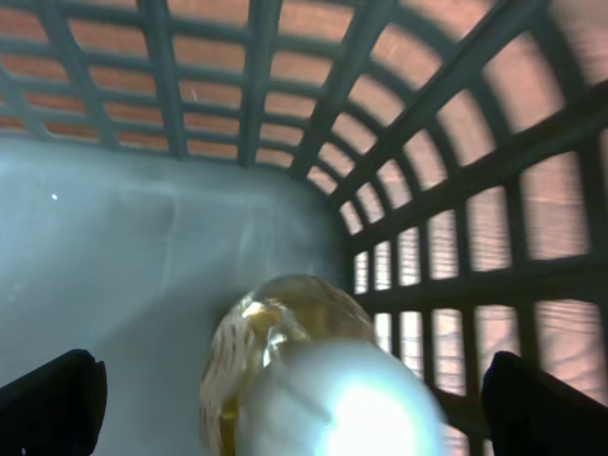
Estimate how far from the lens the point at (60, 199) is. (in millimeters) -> 221 mm
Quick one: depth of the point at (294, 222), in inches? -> 9.3 in
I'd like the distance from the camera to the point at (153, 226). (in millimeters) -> 227 mm
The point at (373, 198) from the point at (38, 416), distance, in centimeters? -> 15.3 cm
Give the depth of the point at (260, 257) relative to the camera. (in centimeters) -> 23.3 cm
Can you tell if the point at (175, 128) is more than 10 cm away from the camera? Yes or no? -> Yes
